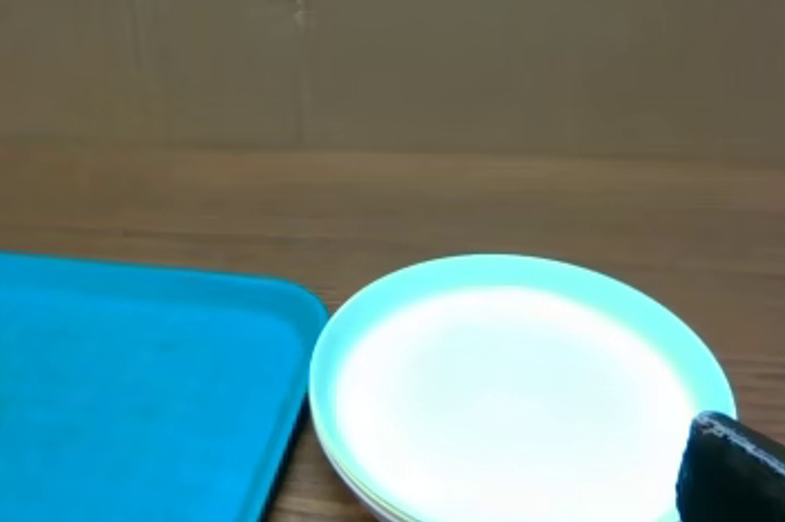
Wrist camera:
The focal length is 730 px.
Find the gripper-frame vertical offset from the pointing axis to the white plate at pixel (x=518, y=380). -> Move 16.4 cm down.
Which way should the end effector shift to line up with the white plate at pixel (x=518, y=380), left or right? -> I'm going with right.
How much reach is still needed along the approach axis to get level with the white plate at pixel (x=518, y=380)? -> Approx. 21.2 cm.
